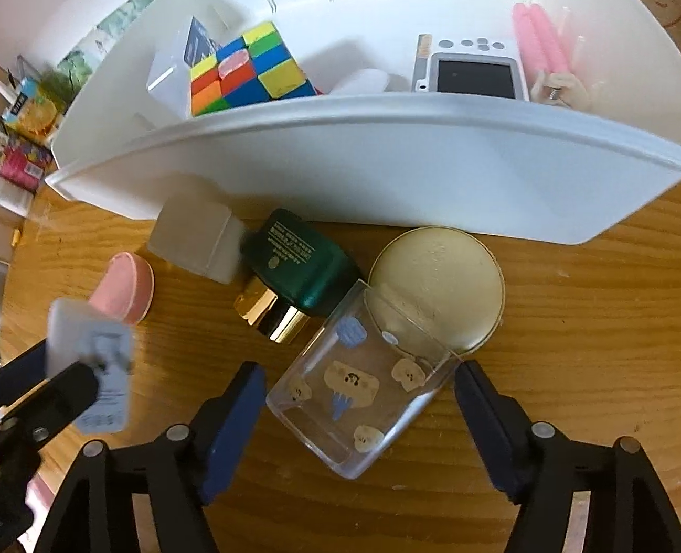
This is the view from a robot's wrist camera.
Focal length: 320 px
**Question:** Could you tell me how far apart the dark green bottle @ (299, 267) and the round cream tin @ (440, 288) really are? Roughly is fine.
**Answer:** 5cm

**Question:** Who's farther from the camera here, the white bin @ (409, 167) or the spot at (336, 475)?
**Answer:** The spot at (336, 475)

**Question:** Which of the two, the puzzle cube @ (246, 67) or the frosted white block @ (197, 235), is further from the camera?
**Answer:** The puzzle cube

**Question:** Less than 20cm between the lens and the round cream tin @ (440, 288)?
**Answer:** Yep

